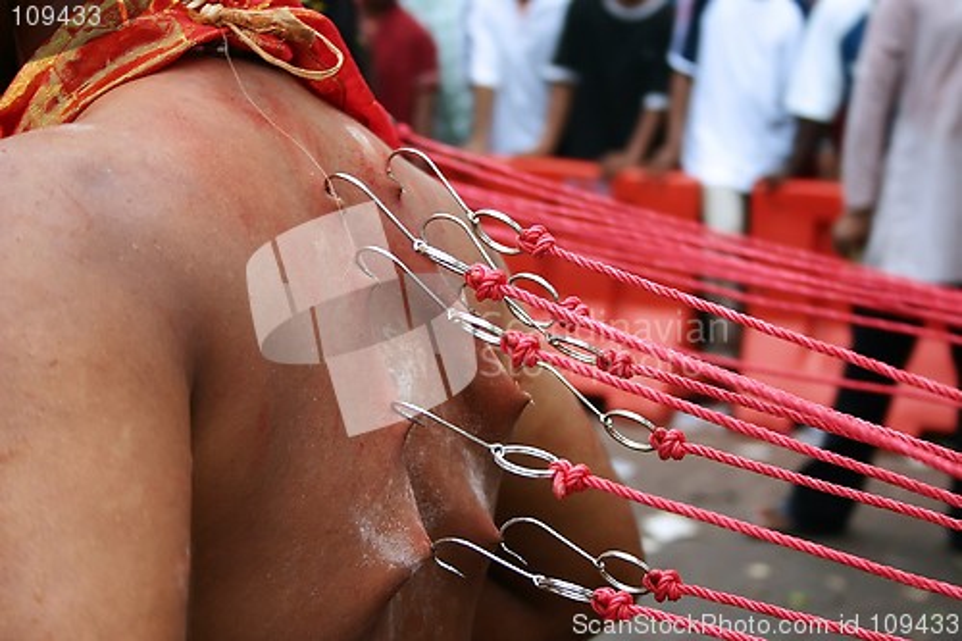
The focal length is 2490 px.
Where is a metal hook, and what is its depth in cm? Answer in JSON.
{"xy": [491, 447], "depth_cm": 143.1}
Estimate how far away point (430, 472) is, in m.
1.422
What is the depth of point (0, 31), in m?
1.468
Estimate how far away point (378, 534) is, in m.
1.389
